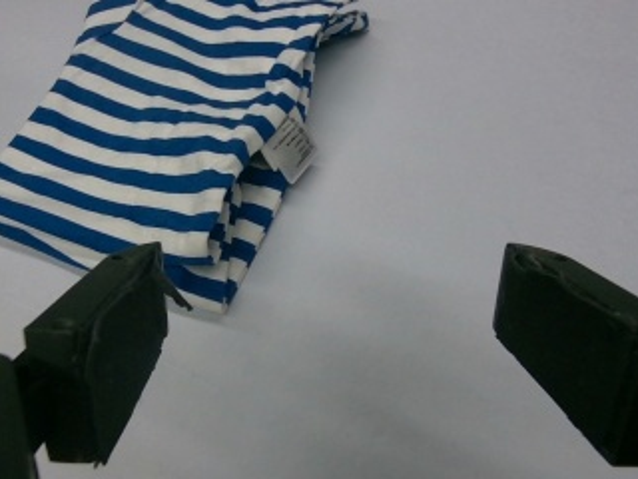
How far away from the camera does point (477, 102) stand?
24.0cm

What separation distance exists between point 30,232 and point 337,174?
0.144 m

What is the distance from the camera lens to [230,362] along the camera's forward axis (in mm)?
167

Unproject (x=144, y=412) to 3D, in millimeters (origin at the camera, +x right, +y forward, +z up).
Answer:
(-65, 157, -64)

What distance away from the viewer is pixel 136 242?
0.175 m

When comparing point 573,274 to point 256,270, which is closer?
point 573,274

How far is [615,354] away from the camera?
0.069 metres

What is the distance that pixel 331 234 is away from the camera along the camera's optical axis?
197 millimetres

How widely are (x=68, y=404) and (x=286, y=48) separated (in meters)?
0.192

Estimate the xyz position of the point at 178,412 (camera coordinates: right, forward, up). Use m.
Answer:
(-0.052, 0.158, -0.064)

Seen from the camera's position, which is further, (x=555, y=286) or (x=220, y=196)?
(x=220, y=196)

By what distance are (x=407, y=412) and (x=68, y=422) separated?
123 millimetres

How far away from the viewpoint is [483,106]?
0.239 meters

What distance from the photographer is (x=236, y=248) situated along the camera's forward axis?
0.618 feet

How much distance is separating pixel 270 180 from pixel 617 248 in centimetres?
15.4

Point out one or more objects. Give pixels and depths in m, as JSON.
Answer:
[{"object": "small white label", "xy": [290, 148], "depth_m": 0.198}]

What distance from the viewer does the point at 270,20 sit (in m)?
0.230

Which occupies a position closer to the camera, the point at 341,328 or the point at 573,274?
the point at 573,274
